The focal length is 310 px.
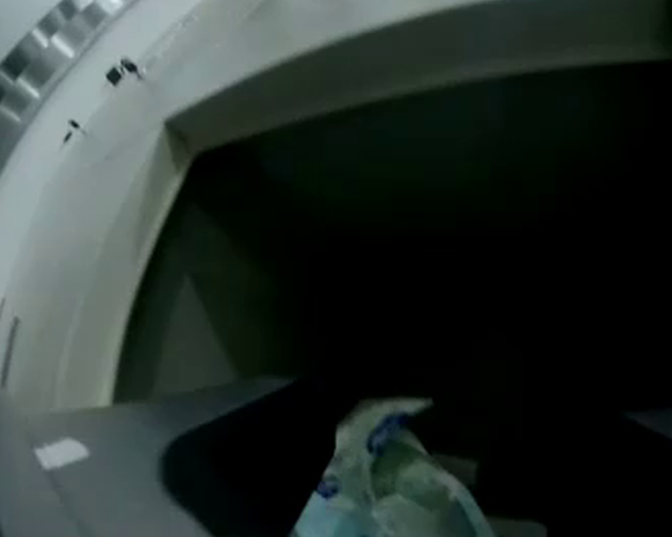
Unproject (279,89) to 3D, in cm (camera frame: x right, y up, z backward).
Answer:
(-2.7, 7.4, -12.2)

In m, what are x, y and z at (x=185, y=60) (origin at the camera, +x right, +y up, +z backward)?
(-0.136, 0.164, -0.226)

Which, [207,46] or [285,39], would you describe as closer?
[285,39]

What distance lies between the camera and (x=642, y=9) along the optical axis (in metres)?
0.041

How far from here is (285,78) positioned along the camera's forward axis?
117 millimetres

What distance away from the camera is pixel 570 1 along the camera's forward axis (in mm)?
52

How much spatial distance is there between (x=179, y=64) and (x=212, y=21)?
8.3 cm

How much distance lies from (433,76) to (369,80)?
2.5 centimetres

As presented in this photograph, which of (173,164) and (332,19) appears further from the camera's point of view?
(173,164)

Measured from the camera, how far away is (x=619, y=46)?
2.07 inches

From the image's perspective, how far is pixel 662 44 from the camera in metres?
0.044

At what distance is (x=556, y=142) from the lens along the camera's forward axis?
0.098 meters

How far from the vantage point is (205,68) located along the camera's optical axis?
0.554 feet

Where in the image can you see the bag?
[396,523]

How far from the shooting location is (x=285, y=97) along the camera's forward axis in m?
0.124

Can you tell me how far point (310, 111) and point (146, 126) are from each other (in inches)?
5.38

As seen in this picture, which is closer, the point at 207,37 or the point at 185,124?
the point at 185,124
